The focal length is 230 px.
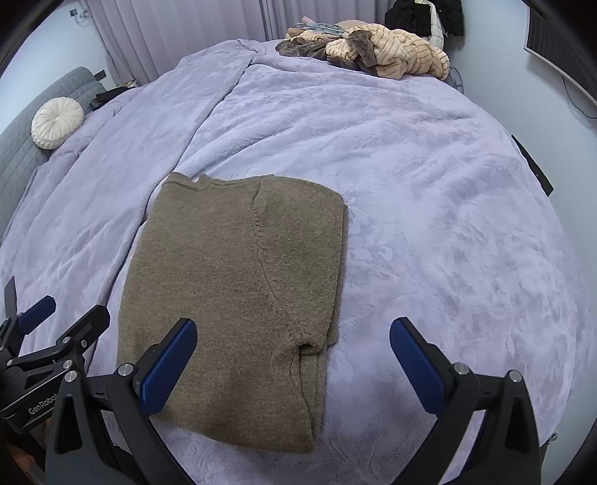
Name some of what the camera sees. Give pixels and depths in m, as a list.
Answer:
- lilac blanket (429, 193): 0.256 m
- folded brown sweater (231, 299): 0.183 m

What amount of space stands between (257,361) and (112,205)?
39.3 cm

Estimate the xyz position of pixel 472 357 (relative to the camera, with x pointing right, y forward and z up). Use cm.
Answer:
(16.5, 14.5, -9.4)

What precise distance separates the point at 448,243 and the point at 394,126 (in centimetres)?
23.4

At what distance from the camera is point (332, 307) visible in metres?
0.17

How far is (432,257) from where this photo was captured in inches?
8.20

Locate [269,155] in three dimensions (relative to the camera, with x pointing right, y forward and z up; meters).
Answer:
(-0.035, 0.329, 0.153)

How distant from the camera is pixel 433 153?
0.29 metres

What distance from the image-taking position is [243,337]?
0.17 metres

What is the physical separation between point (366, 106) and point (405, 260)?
0.32 metres

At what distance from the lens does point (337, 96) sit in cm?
37.2

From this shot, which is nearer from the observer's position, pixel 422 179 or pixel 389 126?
pixel 422 179

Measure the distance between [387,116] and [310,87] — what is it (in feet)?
0.61

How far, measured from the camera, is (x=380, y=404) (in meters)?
0.14

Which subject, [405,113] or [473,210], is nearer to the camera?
[473,210]

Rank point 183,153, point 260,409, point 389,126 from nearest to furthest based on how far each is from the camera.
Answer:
point 260,409, point 389,126, point 183,153

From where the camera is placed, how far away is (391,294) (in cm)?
19.5

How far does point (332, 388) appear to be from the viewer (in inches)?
6.20
